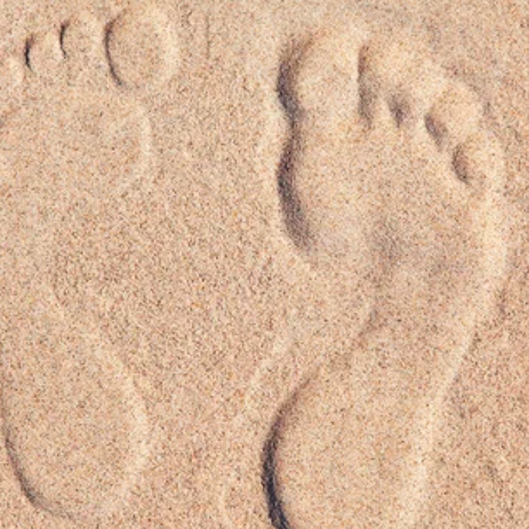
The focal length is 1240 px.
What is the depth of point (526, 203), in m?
0.576
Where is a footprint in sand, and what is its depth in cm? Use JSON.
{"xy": [405, 267], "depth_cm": 56.9}
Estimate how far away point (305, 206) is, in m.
0.575
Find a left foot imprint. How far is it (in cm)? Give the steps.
Pixel: (19, 234)
Edges: (57, 30), (57, 514)
Size in the image = 514 − 30 = 484 px
True size ≈ 22.8 cm
Distance = focal length × true size ÷ size in the image = 1240 × 22.8 ÷ 484 = 58.4 cm
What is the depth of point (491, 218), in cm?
57.2
